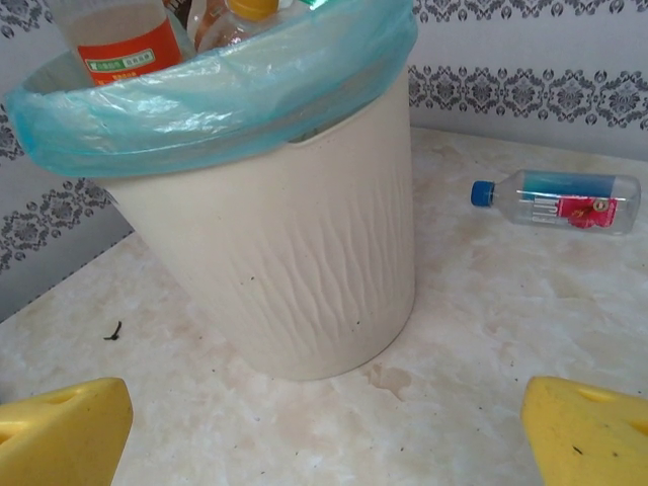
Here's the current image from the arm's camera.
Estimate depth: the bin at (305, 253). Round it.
27 cm
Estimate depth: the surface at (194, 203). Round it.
22 cm
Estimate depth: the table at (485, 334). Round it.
37 cm
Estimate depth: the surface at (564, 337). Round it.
35 cm
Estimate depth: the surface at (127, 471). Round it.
36 cm
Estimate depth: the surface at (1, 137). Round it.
56 cm
